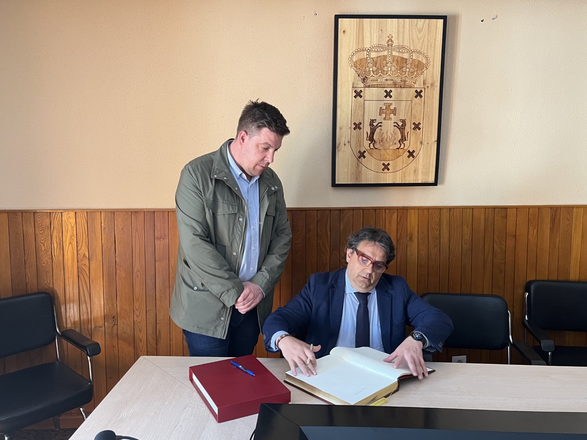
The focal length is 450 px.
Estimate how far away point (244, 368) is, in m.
1.55
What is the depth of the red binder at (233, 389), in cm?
141.5
